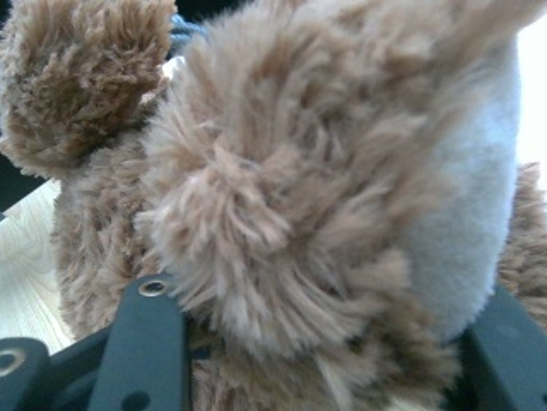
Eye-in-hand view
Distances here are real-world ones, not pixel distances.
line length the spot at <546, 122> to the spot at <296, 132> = 22.6 cm
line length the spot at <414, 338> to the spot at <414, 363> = 0.5 cm
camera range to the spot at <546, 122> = 22.1 cm
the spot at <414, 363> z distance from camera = 6.2 cm
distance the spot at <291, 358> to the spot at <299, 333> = 0.7 cm
